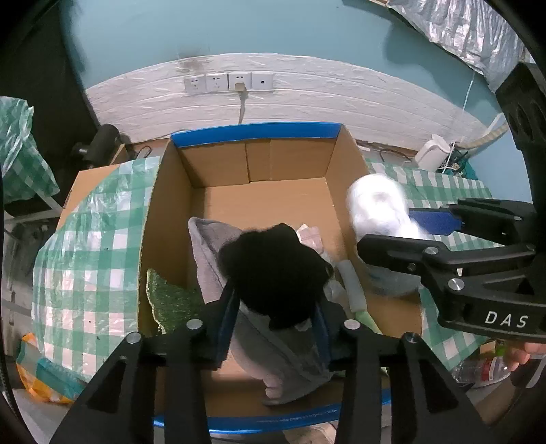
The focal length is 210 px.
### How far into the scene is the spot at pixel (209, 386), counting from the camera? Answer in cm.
~18.8 cm.

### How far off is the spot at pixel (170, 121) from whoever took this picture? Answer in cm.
~75.8 cm.

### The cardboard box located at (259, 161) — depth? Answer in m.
~0.287 m.

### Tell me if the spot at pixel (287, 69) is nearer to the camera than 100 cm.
Yes.

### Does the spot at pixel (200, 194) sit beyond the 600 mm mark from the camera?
No.

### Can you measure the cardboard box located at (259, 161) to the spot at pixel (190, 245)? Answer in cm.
~15.3 cm.

